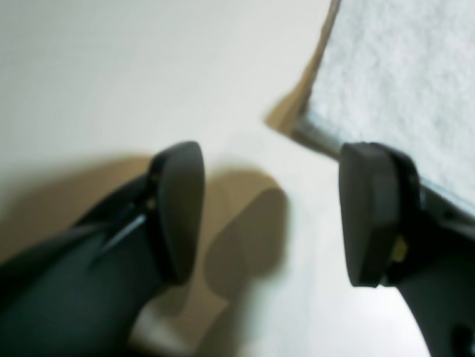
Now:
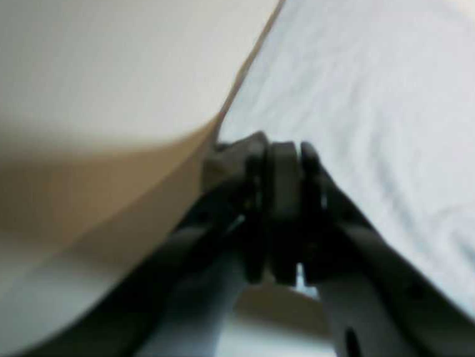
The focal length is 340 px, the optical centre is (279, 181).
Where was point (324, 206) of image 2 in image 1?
on the gripper
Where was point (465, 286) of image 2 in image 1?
out of view
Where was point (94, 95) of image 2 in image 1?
out of view
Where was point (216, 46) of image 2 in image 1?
out of view
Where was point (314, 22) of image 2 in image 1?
out of view
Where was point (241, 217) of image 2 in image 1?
on the gripper
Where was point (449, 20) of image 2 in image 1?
out of view
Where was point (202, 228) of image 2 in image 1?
on the gripper
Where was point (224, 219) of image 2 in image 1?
on the gripper
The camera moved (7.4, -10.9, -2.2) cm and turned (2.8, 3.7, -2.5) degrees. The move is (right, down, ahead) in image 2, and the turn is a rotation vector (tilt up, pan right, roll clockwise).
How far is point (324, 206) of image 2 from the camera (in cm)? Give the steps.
In image 1: it moves with the camera, so can't triangulate
Depth by eye ≈ 9.0 cm
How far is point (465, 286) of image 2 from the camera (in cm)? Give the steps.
In image 1: out of view, so can't triangulate
Depth by eye ≈ 26.4 cm
